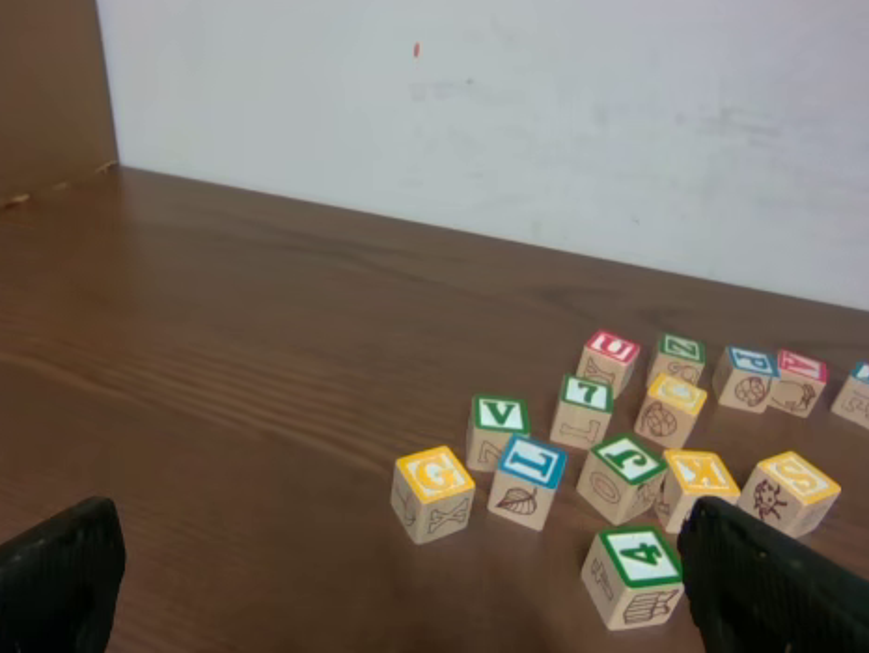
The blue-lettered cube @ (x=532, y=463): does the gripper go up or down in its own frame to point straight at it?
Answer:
Go down.
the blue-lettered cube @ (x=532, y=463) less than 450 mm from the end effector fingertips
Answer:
yep
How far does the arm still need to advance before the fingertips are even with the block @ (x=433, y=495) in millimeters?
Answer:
Looks like 146 mm.
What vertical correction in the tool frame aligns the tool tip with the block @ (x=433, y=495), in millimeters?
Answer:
Move 126 mm down.
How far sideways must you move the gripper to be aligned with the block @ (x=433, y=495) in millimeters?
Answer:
17 mm to the right, approximately.
